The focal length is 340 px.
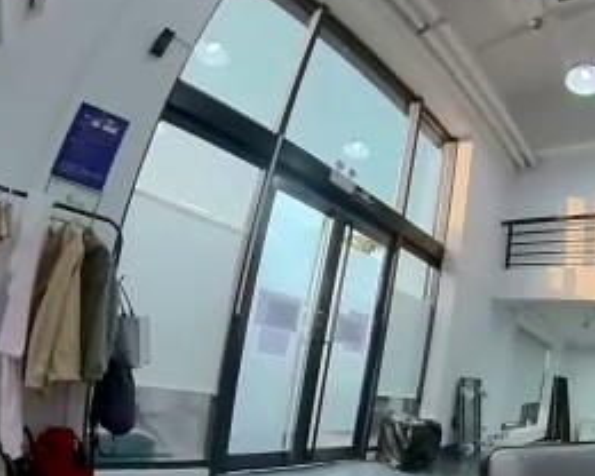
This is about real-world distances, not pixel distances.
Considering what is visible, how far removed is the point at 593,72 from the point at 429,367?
13.973 feet

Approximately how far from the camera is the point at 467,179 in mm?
4334

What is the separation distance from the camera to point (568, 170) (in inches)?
170.57

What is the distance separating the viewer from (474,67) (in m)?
3.91

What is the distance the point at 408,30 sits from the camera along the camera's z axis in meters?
3.73

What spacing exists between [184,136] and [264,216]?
835 mm

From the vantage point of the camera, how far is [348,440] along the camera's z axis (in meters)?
2.97

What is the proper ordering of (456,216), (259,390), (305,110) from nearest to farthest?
(259,390) < (305,110) < (456,216)

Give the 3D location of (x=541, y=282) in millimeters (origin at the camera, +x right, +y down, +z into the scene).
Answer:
(3230, 456, 3922)

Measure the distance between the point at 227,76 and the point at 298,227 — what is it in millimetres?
1354

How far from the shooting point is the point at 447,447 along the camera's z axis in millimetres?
3431

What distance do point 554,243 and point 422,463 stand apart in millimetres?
3546

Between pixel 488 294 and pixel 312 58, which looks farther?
pixel 488 294

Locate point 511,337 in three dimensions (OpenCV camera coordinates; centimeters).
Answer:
(338.9, 147.7, 468.6)

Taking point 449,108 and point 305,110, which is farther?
point 449,108

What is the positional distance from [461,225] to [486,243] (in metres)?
0.69

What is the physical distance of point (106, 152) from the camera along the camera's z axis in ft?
6.55

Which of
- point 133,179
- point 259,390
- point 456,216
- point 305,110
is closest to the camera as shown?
point 133,179

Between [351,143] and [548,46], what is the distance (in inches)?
130.81

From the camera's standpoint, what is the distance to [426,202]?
432.7cm

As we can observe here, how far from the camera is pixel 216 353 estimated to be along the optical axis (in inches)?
96.61

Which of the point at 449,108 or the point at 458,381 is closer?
the point at 458,381

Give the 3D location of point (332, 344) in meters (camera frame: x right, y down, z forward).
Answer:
(0.301, 0.955, 3.047)
